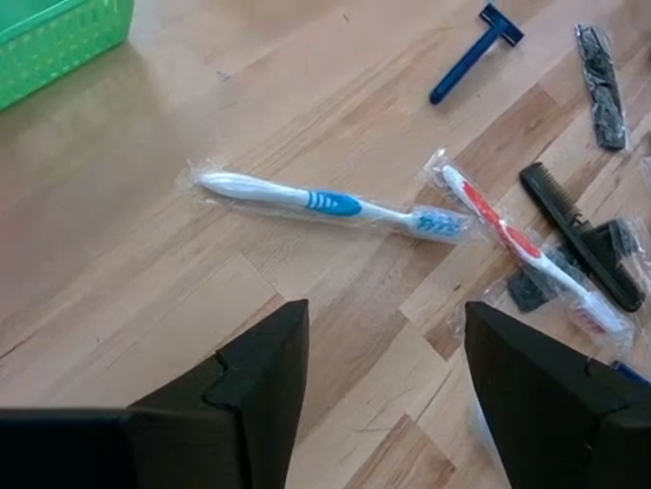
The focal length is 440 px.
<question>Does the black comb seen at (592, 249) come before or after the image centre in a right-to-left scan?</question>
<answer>before</answer>
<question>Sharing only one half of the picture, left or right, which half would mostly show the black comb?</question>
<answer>right</answer>
